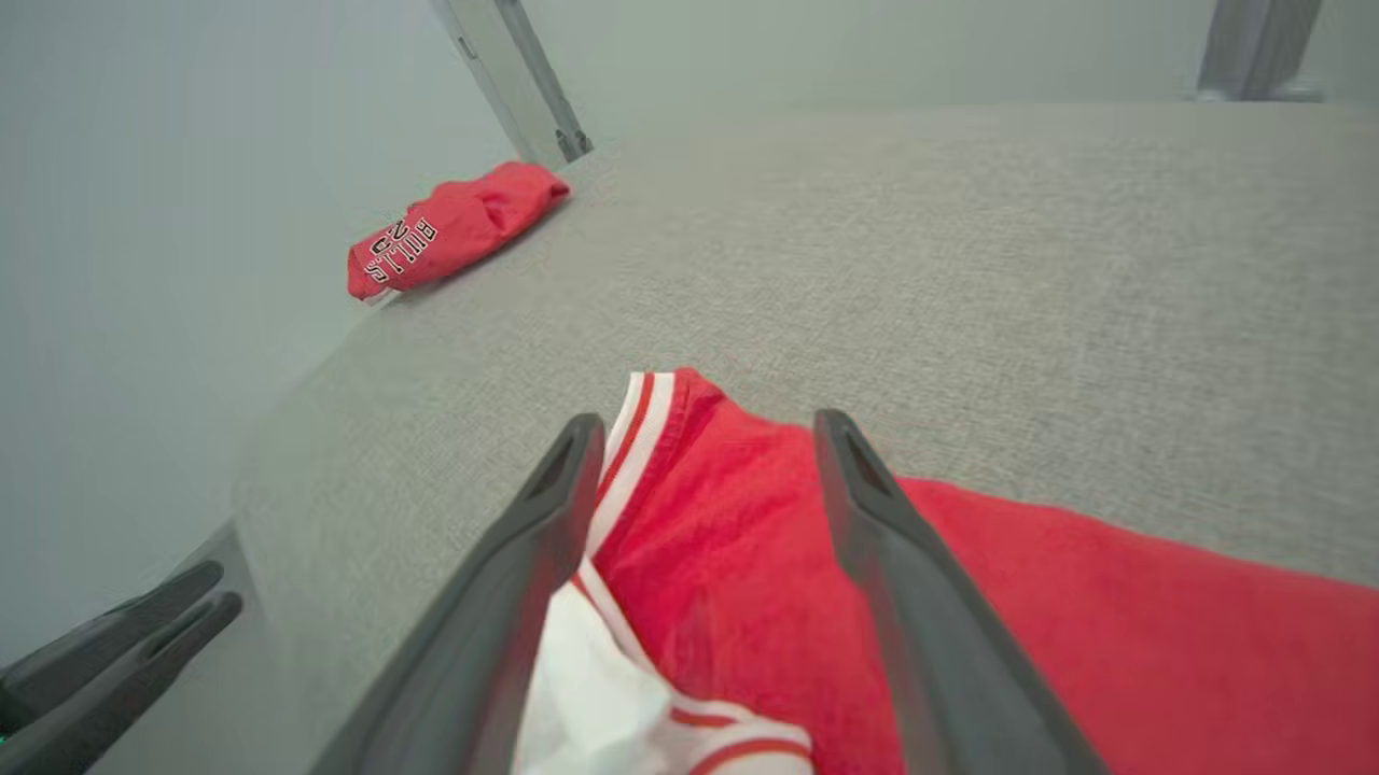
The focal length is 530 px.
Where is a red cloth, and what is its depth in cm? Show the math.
Location: (476, 213)
Opposite edges: (348, 288), (546, 170)
Size in the image = √((546 - 348)² + (288 - 170)²) = 230 px
Real size ≈ 19.5 cm
Depth = focal length × real size / size in the image = 530 × 19.5 / 230 = 44.9 cm
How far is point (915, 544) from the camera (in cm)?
7.4
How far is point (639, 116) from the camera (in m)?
0.958
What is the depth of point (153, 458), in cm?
77.9
